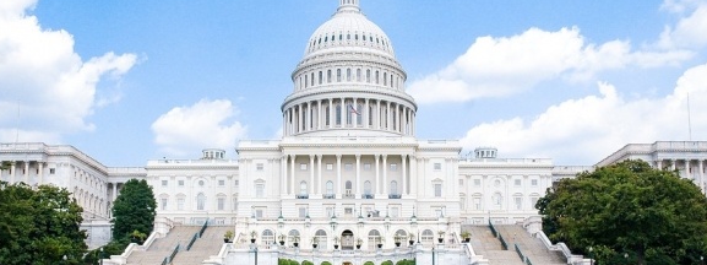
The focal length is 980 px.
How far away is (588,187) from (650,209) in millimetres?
10294

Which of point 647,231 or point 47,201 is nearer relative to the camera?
point 647,231

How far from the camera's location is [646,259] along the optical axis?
66.8 meters

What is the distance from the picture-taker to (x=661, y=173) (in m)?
66.8

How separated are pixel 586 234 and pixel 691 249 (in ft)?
25.1

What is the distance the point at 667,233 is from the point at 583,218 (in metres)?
6.48

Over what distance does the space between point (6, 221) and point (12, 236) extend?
3.47 feet

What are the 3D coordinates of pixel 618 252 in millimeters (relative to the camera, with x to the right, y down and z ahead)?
(18485, 8337, 68736)

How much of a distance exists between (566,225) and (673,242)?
1200 centimetres

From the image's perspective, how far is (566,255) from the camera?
79561mm

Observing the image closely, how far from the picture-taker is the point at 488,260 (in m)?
77.1

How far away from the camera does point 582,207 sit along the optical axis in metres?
69.6

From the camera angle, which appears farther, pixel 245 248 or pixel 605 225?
pixel 245 248

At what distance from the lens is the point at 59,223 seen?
75645 millimetres

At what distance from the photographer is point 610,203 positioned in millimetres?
63634

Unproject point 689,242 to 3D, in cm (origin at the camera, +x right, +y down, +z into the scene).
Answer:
(2227, 727, 6532)

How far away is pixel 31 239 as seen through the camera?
6865cm

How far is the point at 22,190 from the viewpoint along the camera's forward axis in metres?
67.7

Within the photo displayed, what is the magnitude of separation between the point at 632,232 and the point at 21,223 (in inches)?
1511

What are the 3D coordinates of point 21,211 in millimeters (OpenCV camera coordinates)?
(-21002, 4994, 61849)
